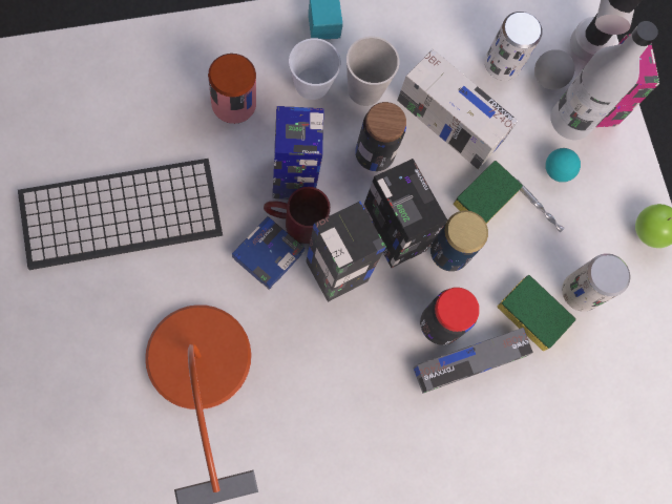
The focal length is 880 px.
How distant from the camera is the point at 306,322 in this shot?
1.369 meters

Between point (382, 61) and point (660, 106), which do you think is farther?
point (660, 106)

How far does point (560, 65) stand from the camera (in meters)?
1.452

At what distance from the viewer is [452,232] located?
1299mm

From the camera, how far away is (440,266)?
1398 millimetres

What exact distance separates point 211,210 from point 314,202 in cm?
16.3

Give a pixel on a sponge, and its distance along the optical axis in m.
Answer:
(537, 313), 1.370 m

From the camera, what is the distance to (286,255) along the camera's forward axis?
1365 millimetres

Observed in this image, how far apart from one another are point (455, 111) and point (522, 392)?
17.82 inches

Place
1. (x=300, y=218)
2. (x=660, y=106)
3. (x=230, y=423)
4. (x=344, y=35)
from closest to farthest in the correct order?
(x=230, y=423)
(x=300, y=218)
(x=344, y=35)
(x=660, y=106)

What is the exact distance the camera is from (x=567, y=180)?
4.708 feet

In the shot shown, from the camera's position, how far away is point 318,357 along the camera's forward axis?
4.449ft

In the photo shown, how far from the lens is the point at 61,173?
1398mm

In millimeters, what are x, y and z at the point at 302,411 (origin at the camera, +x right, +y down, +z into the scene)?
(-50, 242, 1333)

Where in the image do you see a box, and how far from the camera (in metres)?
(268,252), 1.364 metres

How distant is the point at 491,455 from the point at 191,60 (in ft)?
2.639

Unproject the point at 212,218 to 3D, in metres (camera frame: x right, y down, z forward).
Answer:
(-0.195, -0.052, 1.385)

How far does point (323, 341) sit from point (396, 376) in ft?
0.408
